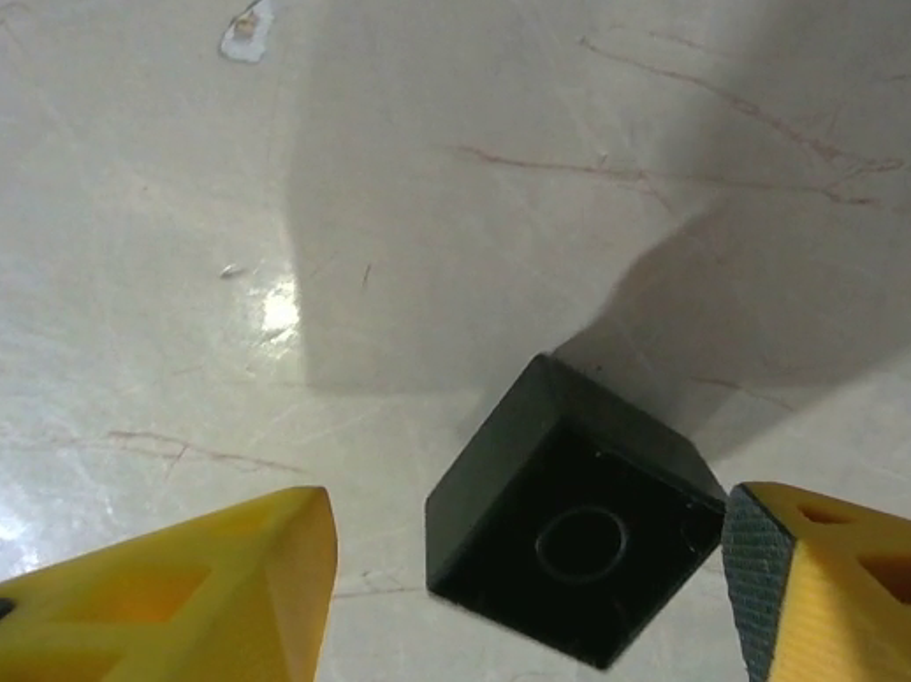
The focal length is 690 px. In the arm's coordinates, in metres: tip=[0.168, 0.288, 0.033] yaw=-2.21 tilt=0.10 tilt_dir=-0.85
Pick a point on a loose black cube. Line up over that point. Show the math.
Loose black cube: at (572, 533)
Where the gripper would land: (530, 518)
Gap right in the picture ~ 0.006 m
Gap up in the picture ~ -0.003 m
Picture right, in the arm's axes = (cos(yaw), sin(yaw)) = (cos(-2.21), sin(-2.21)) = (-0.597, -0.803)
Picture up, in the arm's axes = (-sin(yaw), cos(yaw)) = (0.803, -0.597)
Move = gap right * picture right + gap up * picture up = 0.006 * (-0.597, -0.803) + (-0.003) * (0.803, -0.597) = (-0.006, -0.003) m
Goal = tip + move = (0.168, 0.288) + (-0.006, -0.003) = (0.162, 0.285) m
Distance to move = sqrt((-0.006)**2 + (-0.003)**2) = 0.007 m
Already lined up (within 0.02 m)? 0.007 < 0.02, so yes
